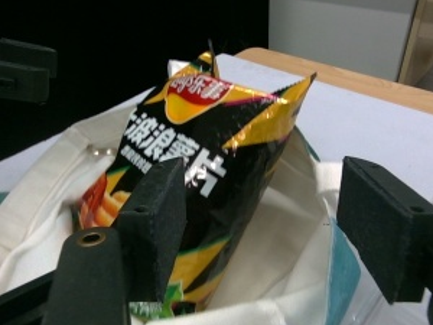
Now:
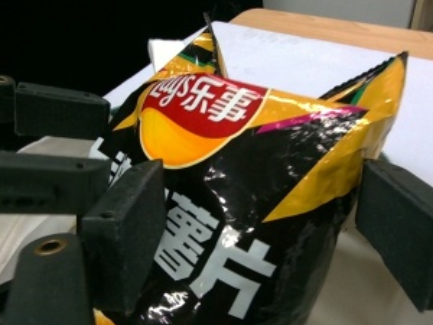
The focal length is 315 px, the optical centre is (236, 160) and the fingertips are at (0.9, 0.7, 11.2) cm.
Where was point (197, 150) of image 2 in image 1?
[192, 112]
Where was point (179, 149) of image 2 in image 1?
[184, 112]
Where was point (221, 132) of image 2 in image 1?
[206, 103]
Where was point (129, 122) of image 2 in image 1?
[156, 99]
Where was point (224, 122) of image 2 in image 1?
[208, 98]
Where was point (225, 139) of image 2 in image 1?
[207, 107]
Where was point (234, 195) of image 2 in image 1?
[209, 134]
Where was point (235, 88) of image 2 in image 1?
[216, 82]
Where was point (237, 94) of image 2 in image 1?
[217, 85]
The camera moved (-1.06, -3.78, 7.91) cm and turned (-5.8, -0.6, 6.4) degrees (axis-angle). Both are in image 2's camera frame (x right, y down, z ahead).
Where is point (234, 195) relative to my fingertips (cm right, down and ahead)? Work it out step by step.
Match in image 1: (209, 134)
Lens distortion: small
Corrected for the turn = (209, 134) rotated by (5.8, 0.6, -6.4) degrees = (207, 105)
Shift in y = 105 − 195 = -90 px
Pixels from centre = 105 − 160 = -55 px
Depth = (focal length × move down − pixels from centre × move ahead) / shift = (315 × (-3.78) − (-55) × 7.91) / (-90) = (-1190.7 − (-435.05)) / (-90) = -755.65 / (-90) = 8.4 cm
Right of the camera = (x − centre x) × depth / focal length = (234 − 236) × 8.4 / 315 = -0.1 cm
Down from the camera = (y − centre y) × depth / focal length = (195 − 160) × 8.4 / 315 = 0.9 cm
Offset = (right, down, depth) − fingertips = (-0.1, 0.9, 8.4) − (0.9, 0.7, 11.2) = (-1.0, 0.2, -2.8) cm
Between the fingers? maybe
